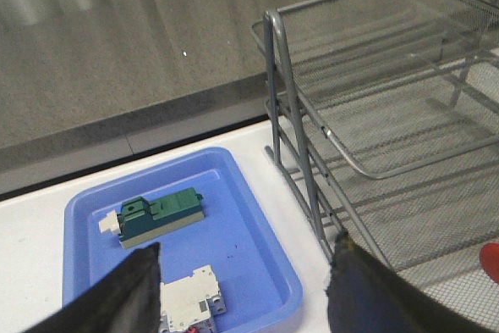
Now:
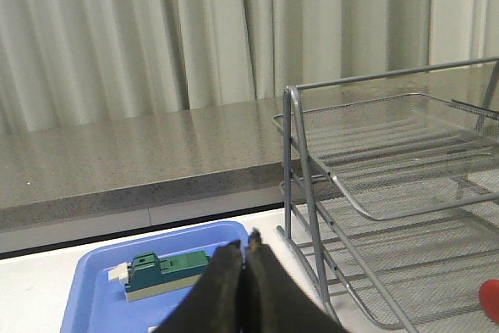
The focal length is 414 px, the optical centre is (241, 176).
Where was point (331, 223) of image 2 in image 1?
[327, 175]
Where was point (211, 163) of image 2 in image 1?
[187, 79]
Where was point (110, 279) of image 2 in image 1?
[102, 231]
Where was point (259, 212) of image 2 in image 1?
[243, 127]
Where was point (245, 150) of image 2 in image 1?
[223, 56]
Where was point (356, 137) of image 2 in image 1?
[348, 47]
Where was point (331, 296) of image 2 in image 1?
[325, 225]
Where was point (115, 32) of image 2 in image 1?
out of view
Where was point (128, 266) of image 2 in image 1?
[118, 214]
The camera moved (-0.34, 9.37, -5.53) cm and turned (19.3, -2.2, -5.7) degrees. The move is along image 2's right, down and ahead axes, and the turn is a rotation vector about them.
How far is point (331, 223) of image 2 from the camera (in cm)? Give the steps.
In image 1: (327, 175)
Lens distortion: small
With the camera's turn undone = (327, 175) rotated by (-19.3, 2.2, 5.7) degrees = (342, 331)
Parallax in y = 331 - 223 = 108 px
Pixels from centre = 331 - 176 = 155 px
Depth = (focal length * move down - pixels from centre * move ahead) / parallax = (414 * 9.37 - 155 * (-5.53)) / 108 = (3879.18 - (-857.15)) / 108 = 4736.33 / 108 = 43.9 cm
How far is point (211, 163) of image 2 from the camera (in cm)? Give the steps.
In image 1: (187, 79)
Lens distortion: small
With the camera's turn undone = (187, 79) rotated by (-19.3, 2.2, 5.7) degrees = (207, 216)
Parallax in y = 216 - 163 = 53 px
Pixels from centre = 216 - 176 = 40 px
Depth = (focal length * move down - pixels from centre * move ahead) / parallax = (414 * 9.37 - 40 * (-5.53)) / 53 = (3879.18 - (-221.2)) / 53 = 4100.38 / 53 = 77.4 cm
